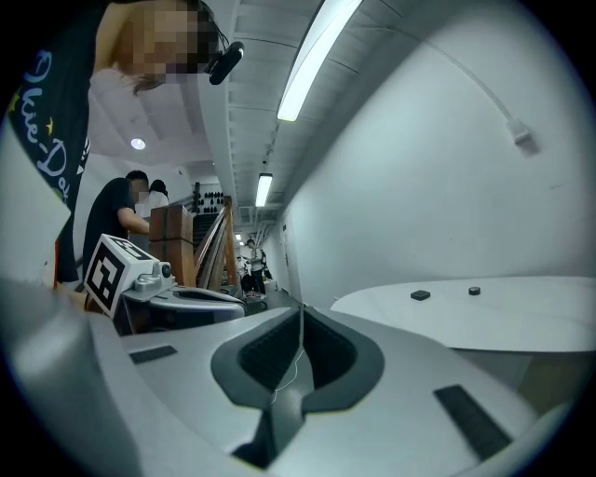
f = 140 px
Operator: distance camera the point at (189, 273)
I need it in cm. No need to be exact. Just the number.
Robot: 52
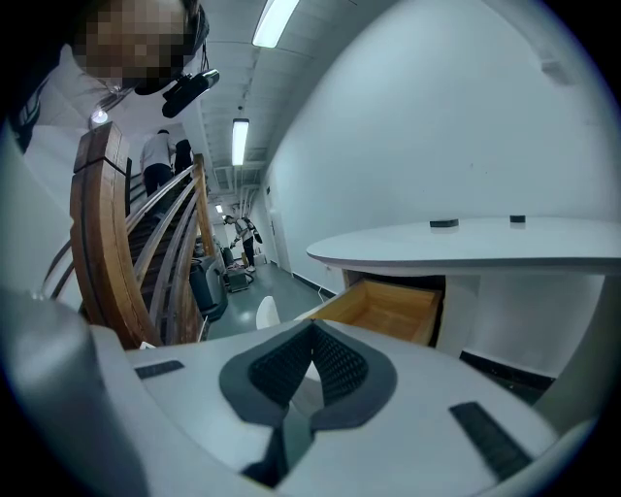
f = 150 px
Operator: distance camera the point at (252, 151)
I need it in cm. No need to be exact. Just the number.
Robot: 254
